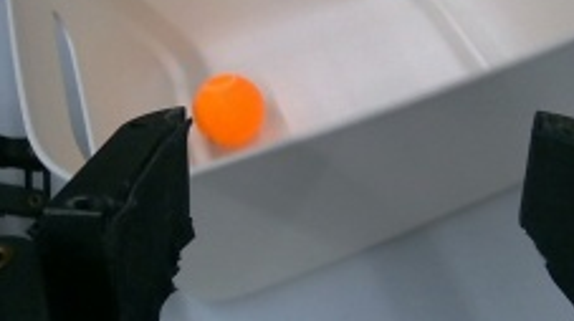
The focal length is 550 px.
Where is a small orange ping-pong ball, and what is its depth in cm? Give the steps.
Location: (226, 104)
Edges: (204, 84), (256, 135)
Span in the image = √((256 − 204)² + (135 − 84)²) = 73 px
True span ≈ 4.1 cm
Depth = focal length × true span / span in the image = 550 × 4.1 / 73 = 30.9 cm
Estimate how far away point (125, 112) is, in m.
0.29
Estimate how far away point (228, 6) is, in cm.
34.7
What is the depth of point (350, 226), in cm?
23.8
